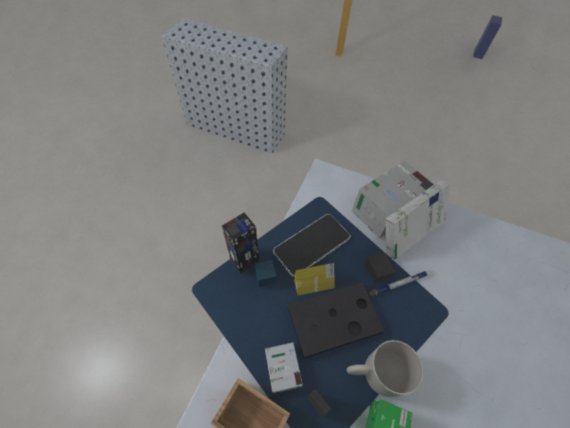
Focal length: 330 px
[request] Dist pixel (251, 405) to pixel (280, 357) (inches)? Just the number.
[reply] 3.3
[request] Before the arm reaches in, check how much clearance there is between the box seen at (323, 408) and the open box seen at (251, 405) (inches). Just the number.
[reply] 1.5
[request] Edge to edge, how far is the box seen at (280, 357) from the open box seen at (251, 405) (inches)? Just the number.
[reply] 0.5
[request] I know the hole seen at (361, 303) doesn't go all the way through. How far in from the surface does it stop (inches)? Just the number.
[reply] 0.5
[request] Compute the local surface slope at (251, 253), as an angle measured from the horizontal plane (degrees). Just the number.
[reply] 90
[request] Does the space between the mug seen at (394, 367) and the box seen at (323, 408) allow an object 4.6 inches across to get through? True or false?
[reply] false
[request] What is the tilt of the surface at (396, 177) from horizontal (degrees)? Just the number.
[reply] 0
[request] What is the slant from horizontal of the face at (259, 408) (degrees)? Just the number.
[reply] 0
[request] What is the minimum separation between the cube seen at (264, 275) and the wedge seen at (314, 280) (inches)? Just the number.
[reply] 1.4
